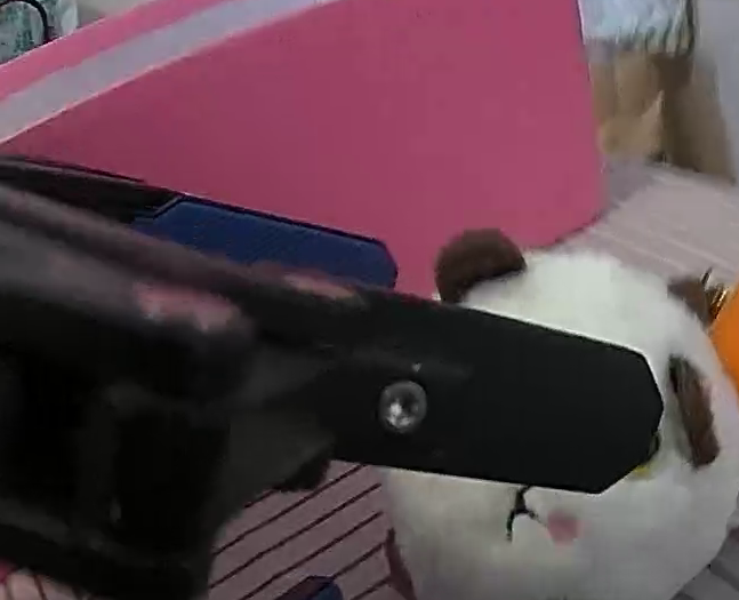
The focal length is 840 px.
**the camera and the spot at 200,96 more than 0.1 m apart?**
Yes

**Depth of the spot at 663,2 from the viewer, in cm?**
Roughly 116.2 cm

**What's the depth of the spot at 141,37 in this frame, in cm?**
Roughly 39.9 cm

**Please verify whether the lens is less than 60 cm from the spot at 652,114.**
No

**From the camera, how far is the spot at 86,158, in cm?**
Roughly 21.0 cm

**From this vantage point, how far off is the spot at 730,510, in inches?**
Roughly 5.4 in

